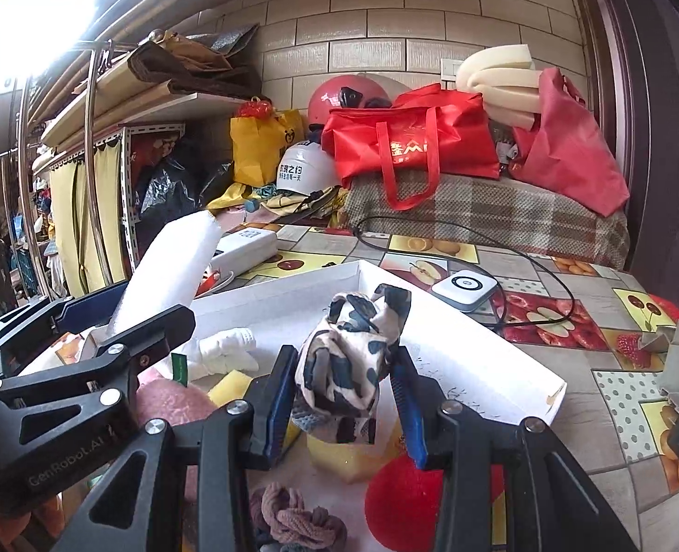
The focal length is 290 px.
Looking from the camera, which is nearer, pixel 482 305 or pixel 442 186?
pixel 482 305

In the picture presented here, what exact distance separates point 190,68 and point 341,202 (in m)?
0.62

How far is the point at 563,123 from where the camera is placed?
413 mm

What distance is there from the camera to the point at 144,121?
68.5cm

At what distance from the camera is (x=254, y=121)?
2.295 feet

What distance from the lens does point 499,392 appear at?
0.598ft

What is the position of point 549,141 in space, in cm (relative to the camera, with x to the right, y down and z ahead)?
(44.7, -29.1, 44.0)

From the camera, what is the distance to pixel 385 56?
74.6 cm

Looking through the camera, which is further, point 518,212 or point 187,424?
point 518,212

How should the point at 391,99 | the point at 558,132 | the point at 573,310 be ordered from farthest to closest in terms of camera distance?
1. the point at 391,99
2. the point at 558,132
3. the point at 573,310

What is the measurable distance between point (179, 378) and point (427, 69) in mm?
1015

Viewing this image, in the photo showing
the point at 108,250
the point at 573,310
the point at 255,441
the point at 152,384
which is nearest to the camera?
the point at 255,441

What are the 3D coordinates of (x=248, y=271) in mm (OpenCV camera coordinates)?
(-132, -7, 402)

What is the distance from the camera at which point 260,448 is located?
6.5 centimetres

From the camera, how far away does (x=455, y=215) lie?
0.59 meters

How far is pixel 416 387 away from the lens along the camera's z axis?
0.288 feet

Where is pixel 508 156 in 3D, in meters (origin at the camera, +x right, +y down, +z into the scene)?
(0.451, -0.323, 0.624)

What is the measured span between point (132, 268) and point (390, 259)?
2.976 feet

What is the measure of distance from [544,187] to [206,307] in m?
0.68

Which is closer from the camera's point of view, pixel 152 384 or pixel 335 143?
pixel 152 384

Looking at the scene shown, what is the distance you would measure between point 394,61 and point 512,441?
1.03m

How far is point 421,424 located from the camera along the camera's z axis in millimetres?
72

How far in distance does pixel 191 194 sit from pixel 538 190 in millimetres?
946
